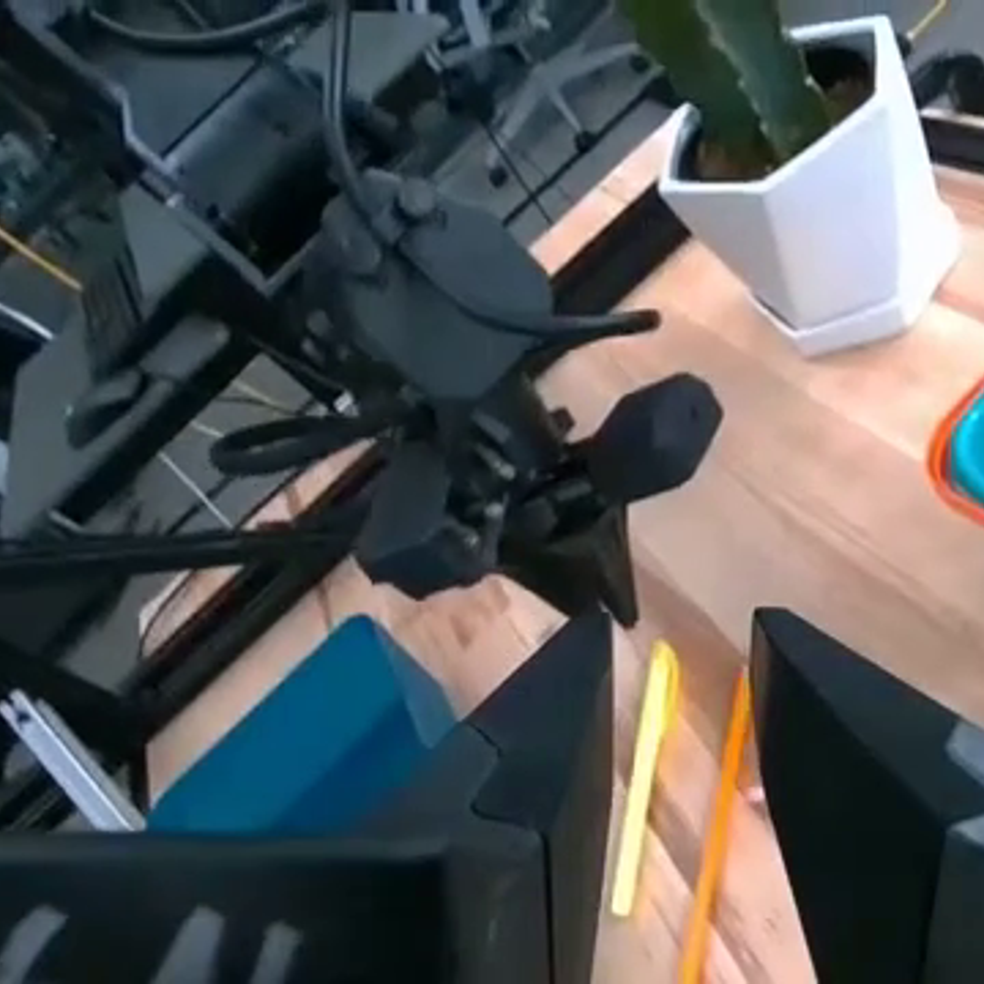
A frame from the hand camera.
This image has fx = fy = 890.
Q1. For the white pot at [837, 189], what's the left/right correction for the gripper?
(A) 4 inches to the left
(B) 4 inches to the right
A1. B

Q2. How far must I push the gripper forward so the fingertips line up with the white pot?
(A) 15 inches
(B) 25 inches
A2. A

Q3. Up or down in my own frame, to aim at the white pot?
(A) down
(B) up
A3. B

